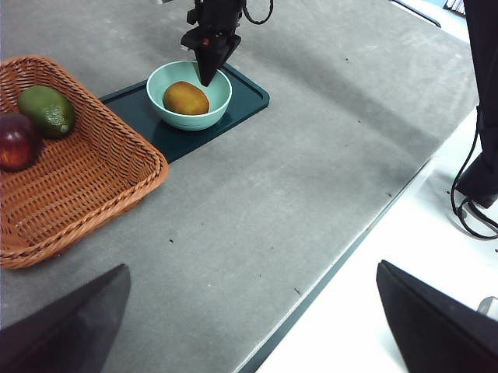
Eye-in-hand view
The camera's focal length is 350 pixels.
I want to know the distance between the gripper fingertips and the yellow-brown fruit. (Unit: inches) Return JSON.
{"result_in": 16.9}

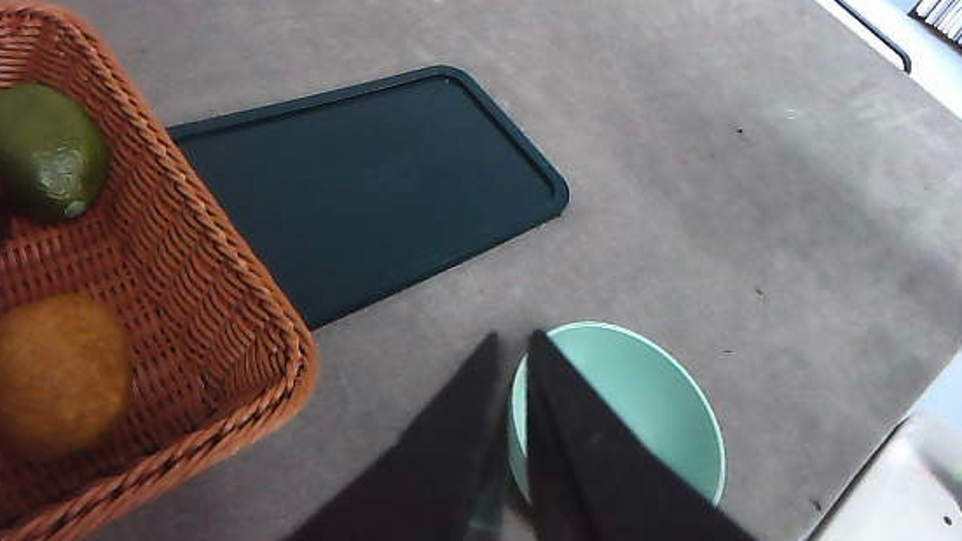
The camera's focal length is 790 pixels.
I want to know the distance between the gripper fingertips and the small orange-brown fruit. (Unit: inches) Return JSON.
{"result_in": 11.0}

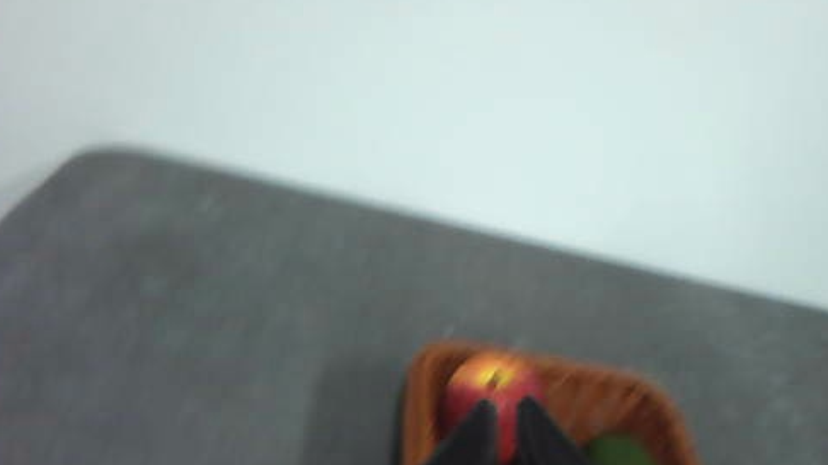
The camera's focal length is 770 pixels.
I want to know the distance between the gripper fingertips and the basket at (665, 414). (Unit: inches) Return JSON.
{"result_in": 17.6}

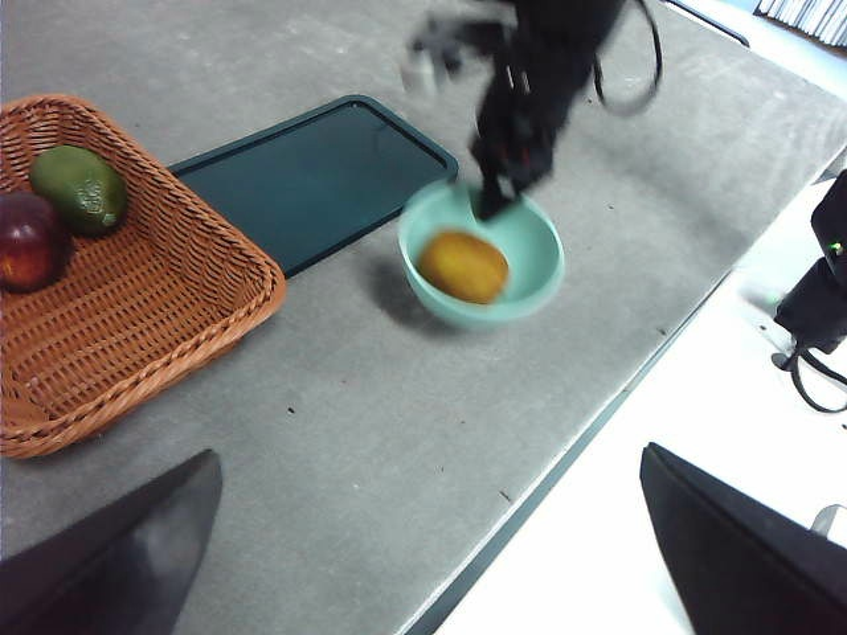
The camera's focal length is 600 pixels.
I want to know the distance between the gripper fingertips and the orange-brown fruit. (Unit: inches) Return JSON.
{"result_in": 13.5}

